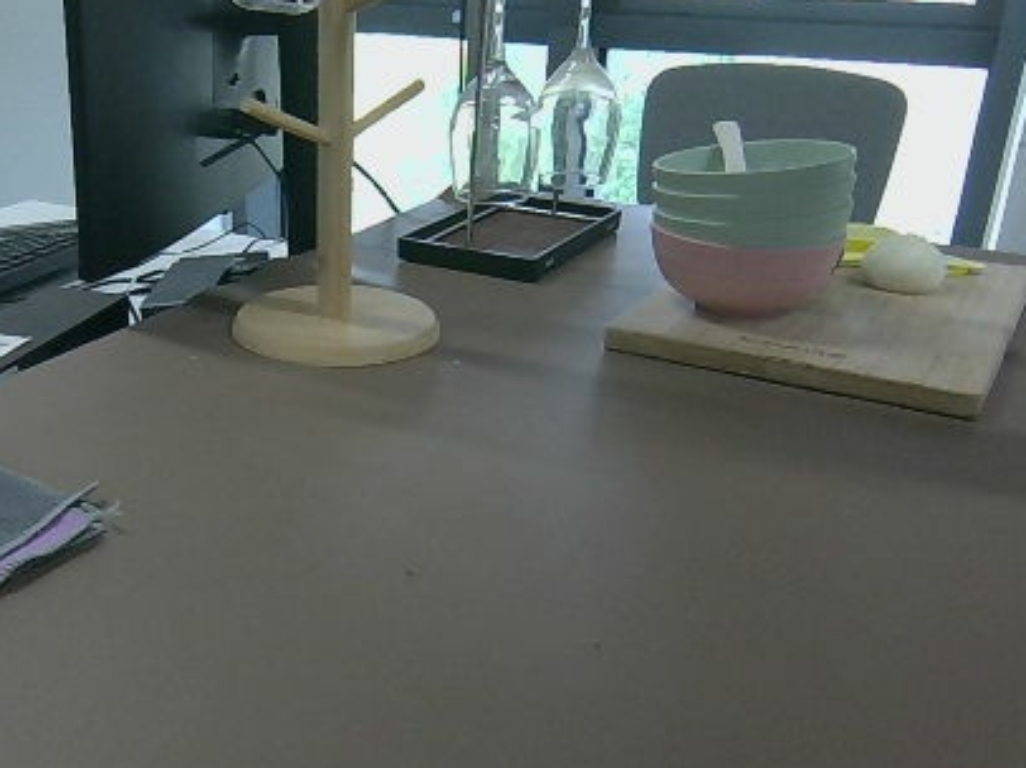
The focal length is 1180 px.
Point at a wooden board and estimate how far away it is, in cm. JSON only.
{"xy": [928, 352], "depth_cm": 75.8}
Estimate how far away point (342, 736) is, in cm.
43.4
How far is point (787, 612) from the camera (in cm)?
50.8
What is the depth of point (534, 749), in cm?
42.6
